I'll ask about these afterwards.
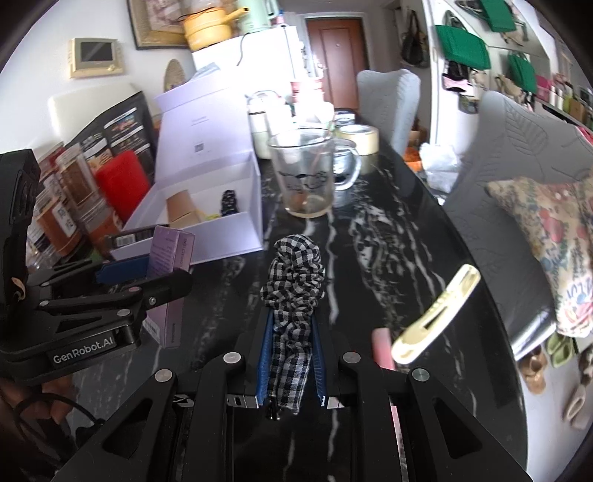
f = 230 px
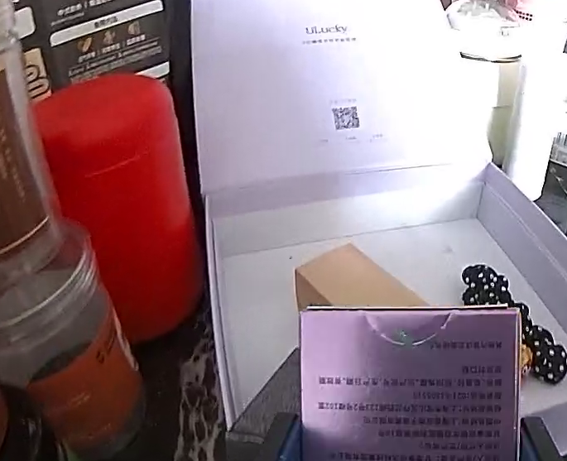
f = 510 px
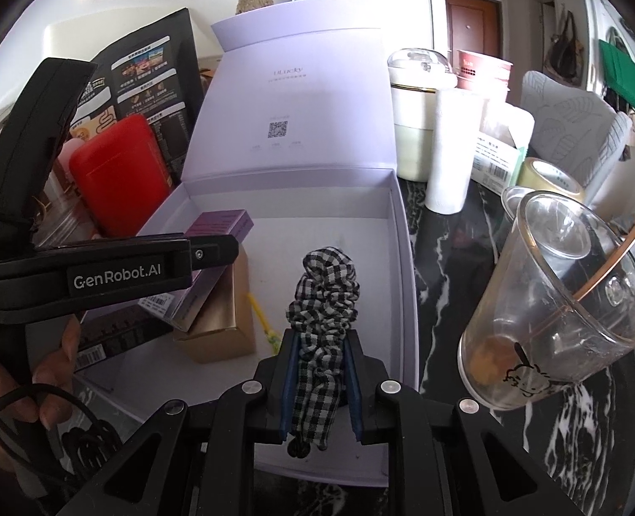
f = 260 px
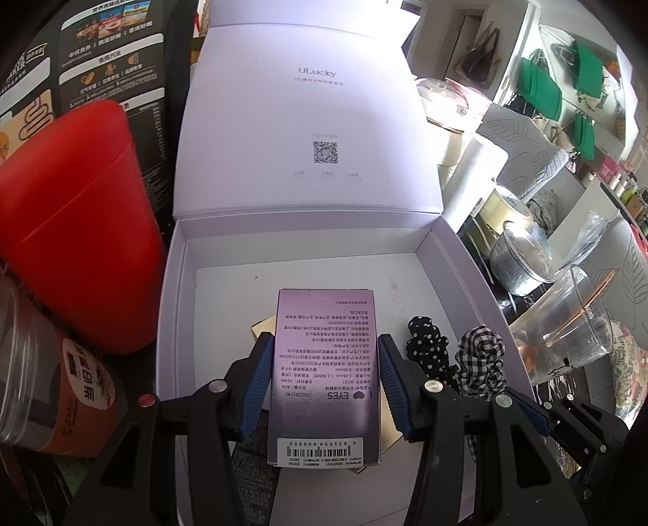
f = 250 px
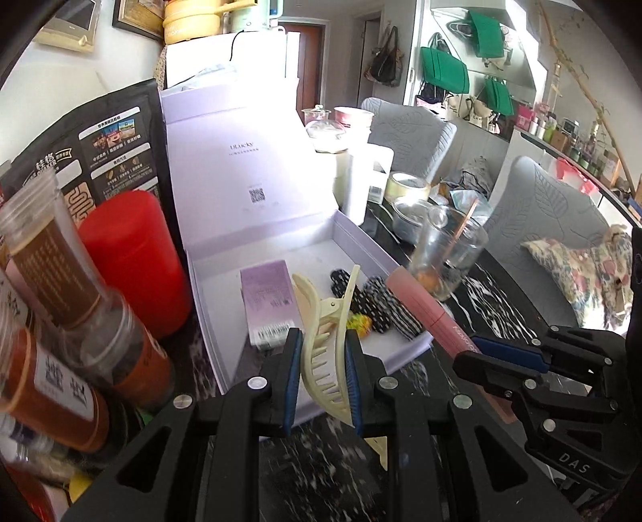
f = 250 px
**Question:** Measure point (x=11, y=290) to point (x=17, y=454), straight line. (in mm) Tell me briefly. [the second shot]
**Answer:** Roughly 69 mm.

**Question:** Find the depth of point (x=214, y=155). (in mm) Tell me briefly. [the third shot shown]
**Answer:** Approximately 243 mm.

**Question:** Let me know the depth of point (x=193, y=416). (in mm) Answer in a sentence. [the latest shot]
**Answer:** It's roughly 61 mm from the lens.

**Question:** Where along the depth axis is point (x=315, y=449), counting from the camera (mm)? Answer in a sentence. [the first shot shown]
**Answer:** Point (x=315, y=449) sits about 123 mm away.

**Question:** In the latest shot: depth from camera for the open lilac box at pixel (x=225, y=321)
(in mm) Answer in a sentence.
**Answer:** The depth is 271 mm.

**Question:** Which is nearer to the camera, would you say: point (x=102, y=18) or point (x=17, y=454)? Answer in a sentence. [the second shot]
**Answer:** Point (x=17, y=454) is the nearer one.

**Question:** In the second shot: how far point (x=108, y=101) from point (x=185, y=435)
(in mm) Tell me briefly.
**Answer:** Best guess: 189 mm.

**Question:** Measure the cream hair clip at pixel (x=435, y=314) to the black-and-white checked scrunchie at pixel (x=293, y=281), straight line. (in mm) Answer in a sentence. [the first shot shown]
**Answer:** It comes to 134 mm.

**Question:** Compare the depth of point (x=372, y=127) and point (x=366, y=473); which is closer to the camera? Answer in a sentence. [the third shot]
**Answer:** Point (x=366, y=473) is nearer.

